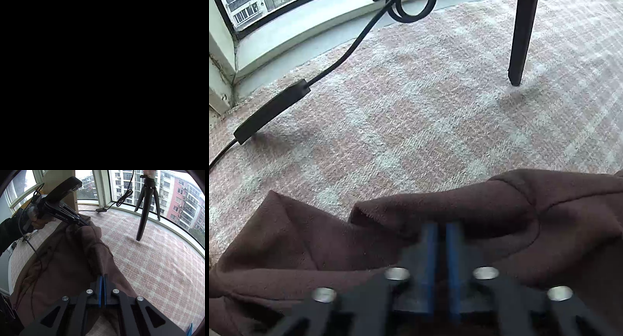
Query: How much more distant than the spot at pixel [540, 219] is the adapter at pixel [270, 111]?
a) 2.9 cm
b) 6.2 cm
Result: a
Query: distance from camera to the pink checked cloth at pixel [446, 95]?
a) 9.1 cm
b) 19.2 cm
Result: b
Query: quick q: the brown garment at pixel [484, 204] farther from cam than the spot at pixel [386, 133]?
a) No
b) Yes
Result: a
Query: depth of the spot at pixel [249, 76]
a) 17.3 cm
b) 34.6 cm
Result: a
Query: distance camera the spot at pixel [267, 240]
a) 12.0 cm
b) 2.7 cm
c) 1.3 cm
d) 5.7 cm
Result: a
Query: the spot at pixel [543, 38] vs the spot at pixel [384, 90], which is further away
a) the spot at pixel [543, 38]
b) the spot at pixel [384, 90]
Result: a
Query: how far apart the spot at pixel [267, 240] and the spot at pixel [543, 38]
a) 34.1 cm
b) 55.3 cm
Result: a
